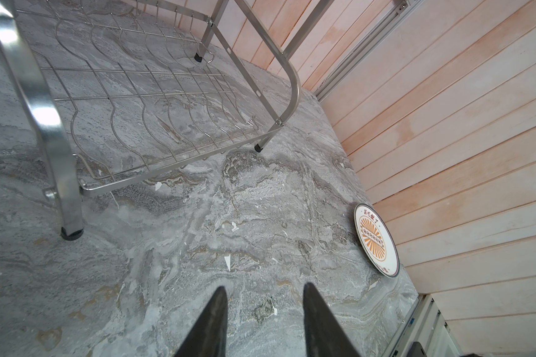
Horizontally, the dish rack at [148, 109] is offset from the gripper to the left.
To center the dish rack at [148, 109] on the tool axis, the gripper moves 17.7 cm left and 2.9 cm up.
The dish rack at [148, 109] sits 31.3 cm from the camera.
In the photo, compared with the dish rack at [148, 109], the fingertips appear lower.
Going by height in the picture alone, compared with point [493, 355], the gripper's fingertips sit higher.
